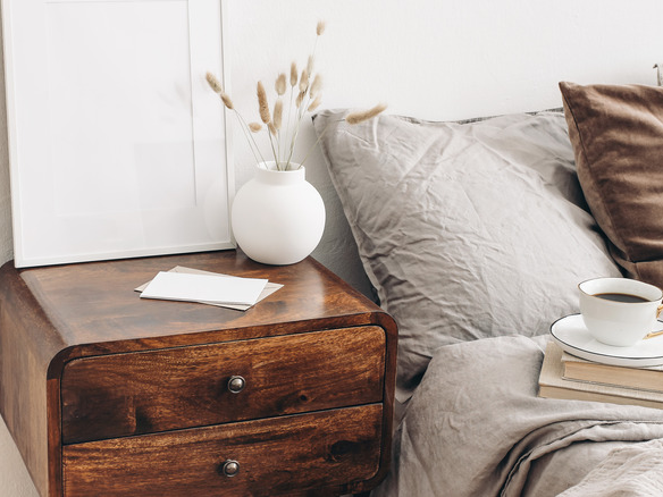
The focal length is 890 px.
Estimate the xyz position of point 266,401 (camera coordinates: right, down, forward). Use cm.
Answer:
(-9, 20, 117)

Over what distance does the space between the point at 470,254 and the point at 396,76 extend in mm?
408

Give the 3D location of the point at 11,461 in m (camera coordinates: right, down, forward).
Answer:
(-0.52, 0.35, 1.46)

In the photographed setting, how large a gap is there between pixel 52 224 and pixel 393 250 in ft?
1.72

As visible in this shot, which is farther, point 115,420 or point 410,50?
point 410,50

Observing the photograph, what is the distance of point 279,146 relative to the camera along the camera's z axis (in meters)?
1.55

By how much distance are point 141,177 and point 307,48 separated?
1.22 ft

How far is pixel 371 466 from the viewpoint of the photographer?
1.28 metres

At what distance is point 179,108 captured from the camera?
1.41 m

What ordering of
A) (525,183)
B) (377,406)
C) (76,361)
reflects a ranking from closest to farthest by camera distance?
(76,361), (377,406), (525,183)

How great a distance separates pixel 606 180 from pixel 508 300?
0.31 meters

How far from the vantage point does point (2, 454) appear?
1458 millimetres

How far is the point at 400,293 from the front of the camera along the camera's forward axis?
139 cm

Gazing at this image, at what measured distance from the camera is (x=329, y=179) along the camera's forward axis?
1618 mm

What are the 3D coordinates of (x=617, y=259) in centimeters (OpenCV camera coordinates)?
(48, 2, 151)

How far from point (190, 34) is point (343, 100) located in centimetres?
31

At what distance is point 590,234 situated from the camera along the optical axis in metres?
1.50

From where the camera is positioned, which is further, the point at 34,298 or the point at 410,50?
the point at 410,50

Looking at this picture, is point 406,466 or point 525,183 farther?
point 525,183

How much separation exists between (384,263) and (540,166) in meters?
0.36

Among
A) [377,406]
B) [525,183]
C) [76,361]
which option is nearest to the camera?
[76,361]

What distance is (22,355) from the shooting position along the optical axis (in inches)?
47.2

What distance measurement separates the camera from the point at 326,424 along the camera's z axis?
1.22 m
